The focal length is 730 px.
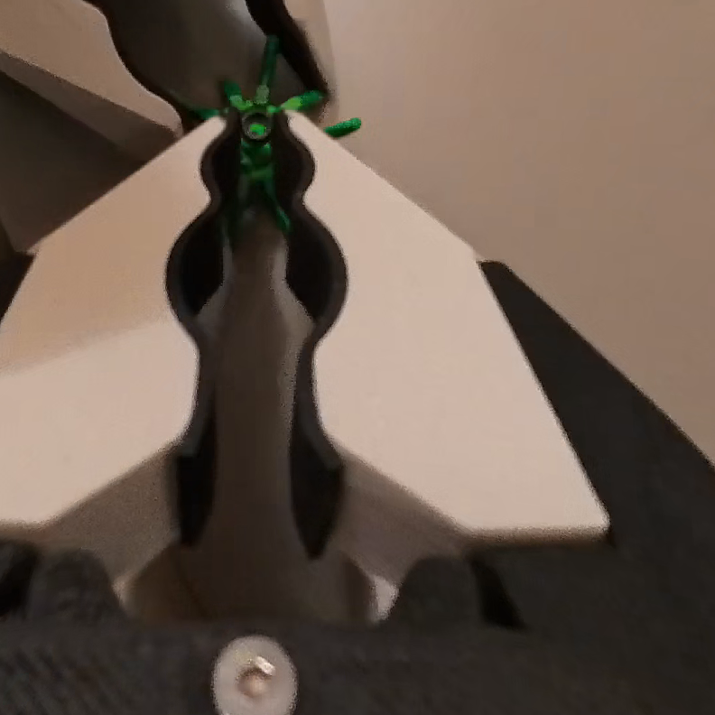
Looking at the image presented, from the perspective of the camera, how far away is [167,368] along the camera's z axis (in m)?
0.079

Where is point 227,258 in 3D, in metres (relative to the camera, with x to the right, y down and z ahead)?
(-0.031, -0.023, 0.164)

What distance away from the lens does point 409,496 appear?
72 mm

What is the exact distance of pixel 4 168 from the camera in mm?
164

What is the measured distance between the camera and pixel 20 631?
0.056 metres

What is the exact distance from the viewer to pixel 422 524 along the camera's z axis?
0.072m

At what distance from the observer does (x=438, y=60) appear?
0.549 ft

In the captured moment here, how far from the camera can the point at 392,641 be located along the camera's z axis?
5.9 centimetres

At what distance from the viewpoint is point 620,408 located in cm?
8.2

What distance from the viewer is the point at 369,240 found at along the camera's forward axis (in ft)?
0.320
